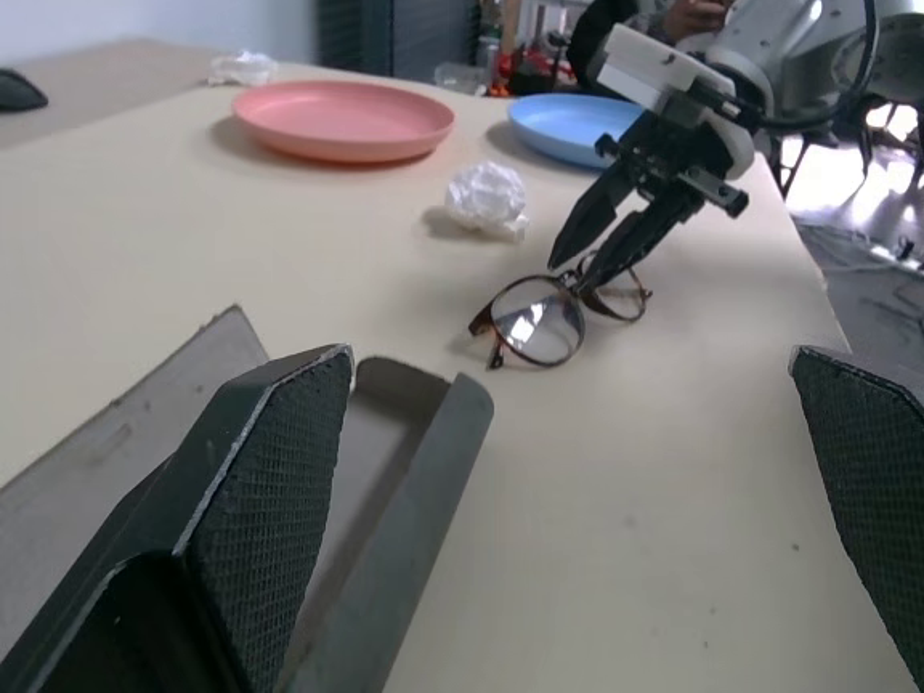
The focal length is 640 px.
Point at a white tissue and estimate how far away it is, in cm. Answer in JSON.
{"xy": [486, 196], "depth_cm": 41.1}
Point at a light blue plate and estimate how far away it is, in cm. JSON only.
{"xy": [543, 116], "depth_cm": 67.6}
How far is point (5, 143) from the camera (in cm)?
46.4
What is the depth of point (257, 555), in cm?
6.7
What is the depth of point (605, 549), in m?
0.220
